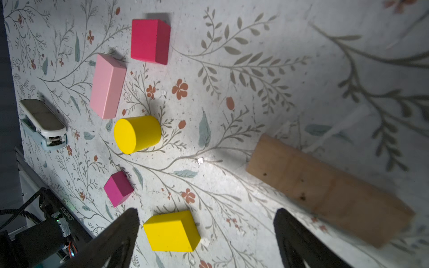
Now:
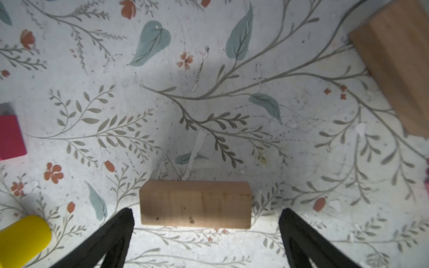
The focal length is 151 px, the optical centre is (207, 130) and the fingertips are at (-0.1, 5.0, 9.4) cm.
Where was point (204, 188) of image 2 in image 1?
[340, 173]
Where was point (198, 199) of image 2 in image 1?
[327, 180]
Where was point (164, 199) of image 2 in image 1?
[283, 160]
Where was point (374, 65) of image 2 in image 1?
out of view
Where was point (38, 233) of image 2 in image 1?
[153, 132]
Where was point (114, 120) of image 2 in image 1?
[256, 57]
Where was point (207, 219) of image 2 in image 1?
[323, 206]
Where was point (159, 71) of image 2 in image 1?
[348, 8]
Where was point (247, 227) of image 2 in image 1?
[375, 245]
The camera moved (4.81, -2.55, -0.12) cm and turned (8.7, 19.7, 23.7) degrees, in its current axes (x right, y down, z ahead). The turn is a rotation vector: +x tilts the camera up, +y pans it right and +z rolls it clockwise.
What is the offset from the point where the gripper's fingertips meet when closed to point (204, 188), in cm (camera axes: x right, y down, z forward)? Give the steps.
Same point in image 1: (340, 173)
Lens distortion: small
With the camera's turn undone = (340, 173) rotated by (-8.7, -19.7, -23.7) degrees = (279, 148)
Shift in x = 279 - 204 = 75 px
Pixels from centre = 279 - 207 = 72 px
Depth = (focal length · move right - pixels from centre · move ahead) / shift = (151 · 4.81 - 72 · (-0.12)) / 75 = (726.31 - (-8.64)) / 75 = 734.95 / 75 = 9.8 cm
Right of the camera ≈ -0.2 cm
Down from the camera ≈ 3.5 cm
Offset = (right, down, depth) - fingertips = (-0.2, 3.5, 9.8) - (-0.1, 5.0, 9.4) = (-0.1, -1.5, 0.4) cm
Between the fingers? maybe
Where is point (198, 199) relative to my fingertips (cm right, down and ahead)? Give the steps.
Same point in image 1: (327, 180)
Lens distortion: small
With the camera's turn undone = (327, 180) rotated by (-8.7, -19.7, -23.7) degrees = (274, 158)
Shift in x = 274 - 198 = 76 px
Pixels from centre = 274 - 207 = 67 px
Depth = (focal length · move right - pixels from centre · move ahead) / shift = (151 · 4.81 - 67 · (-0.12)) / 76 = (726.31 - (-8.04)) / 76 = 734.35 / 76 = 9.7 cm
Right of the camera ≈ -0.5 cm
Down from the camera ≈ 4.1 cm
Offset = (right, down, depth) - fingertips = (-0.5, 4.1, 9.7) - (-0.1, 5.0, 9.4) = (-0.4, -0.9, 0.3) cm
Between the fingers? maybe
